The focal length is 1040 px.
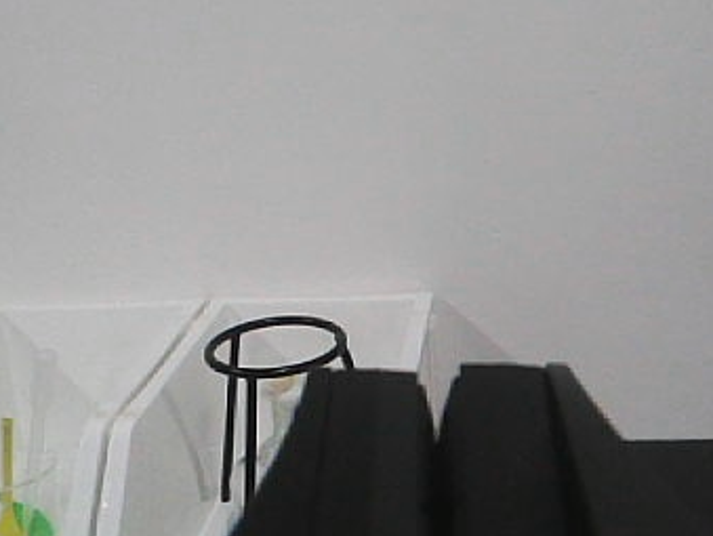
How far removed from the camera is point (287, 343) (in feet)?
2.143

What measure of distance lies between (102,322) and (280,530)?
2.247 ft

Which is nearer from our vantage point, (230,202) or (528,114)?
(528,114)

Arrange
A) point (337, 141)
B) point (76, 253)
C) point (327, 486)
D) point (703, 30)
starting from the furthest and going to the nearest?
point (76, 253) > point (337, 141) > point (703, 30) > point (327, 486)

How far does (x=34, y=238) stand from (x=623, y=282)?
410mm

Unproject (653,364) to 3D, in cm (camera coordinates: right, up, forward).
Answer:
(20.4, -6.7, 71.7)

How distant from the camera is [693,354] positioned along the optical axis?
710 millimetres

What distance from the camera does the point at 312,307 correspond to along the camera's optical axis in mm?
729

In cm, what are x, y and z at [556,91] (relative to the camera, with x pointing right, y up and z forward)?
(13.0, 11.5, 66.5)

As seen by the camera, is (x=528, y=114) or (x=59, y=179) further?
(x=59, y=179)

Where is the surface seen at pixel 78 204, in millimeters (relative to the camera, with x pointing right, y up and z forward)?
(-192, 45, 738)

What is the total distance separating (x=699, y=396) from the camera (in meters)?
0.720

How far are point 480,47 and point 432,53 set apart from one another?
32mm

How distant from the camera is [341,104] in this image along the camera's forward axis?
0.688 m

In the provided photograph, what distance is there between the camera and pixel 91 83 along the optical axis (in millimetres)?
707

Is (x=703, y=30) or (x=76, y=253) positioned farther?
(x=76, y=253)

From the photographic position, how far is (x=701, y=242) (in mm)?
684

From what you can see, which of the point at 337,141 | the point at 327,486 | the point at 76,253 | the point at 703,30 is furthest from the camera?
the point at 76,253

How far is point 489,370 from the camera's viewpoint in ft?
0.366

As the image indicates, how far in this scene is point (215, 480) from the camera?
0.685 metres

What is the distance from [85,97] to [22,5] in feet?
0.236

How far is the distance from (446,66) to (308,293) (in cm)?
18.8

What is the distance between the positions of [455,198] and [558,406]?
598mm
